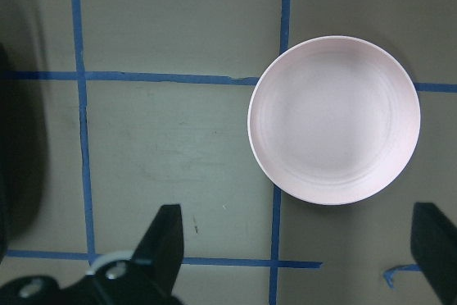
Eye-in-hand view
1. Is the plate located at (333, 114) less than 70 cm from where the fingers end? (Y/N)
Y.
